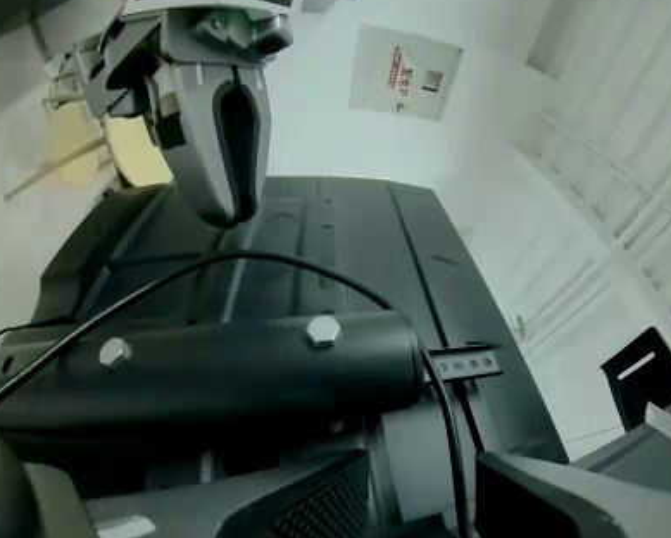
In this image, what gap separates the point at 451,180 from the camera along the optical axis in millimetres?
1880

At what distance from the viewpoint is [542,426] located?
0.187 meters

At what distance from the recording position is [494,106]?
4.708 feet

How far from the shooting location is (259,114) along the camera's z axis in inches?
7.82

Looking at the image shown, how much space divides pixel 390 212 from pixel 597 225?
134.8cm

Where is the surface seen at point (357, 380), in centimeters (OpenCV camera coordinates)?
(0.7, 4.4, 9.9)

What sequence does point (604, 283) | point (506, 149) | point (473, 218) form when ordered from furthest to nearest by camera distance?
point (473, 218)
point (506, 149)
point (604, 283)

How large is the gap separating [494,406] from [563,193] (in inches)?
62.49

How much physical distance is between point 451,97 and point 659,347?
177.7cm

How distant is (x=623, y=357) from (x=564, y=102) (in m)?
1.977

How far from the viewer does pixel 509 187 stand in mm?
1789

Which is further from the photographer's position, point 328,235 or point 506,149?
point 506,149

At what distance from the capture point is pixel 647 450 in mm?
63

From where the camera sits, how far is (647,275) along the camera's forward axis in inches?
26.77

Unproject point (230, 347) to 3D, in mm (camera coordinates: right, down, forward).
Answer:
(-44, 30, 106)

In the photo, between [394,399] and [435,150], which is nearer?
[394,399]

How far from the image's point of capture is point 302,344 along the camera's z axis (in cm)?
10.4

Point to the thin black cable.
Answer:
(457, 459)
